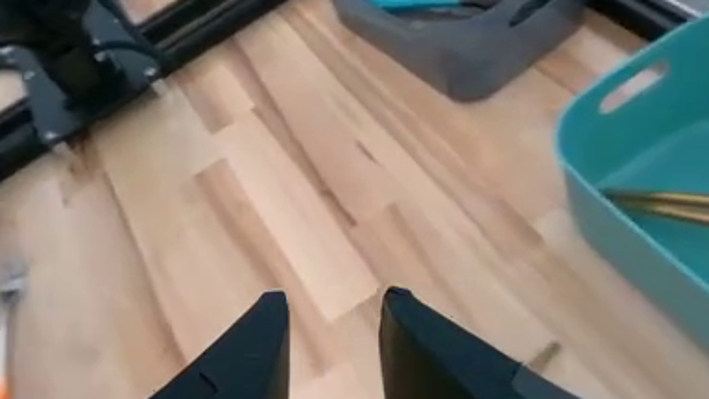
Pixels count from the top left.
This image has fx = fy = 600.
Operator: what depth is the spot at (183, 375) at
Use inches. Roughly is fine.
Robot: 3
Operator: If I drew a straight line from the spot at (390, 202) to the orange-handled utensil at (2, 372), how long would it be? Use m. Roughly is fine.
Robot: 0.30
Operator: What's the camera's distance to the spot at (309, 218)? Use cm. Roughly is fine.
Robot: 42
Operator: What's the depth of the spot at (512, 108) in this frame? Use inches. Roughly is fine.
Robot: 17
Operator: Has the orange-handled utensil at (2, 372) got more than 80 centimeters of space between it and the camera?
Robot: no
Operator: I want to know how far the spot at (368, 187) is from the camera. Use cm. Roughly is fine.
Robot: 43
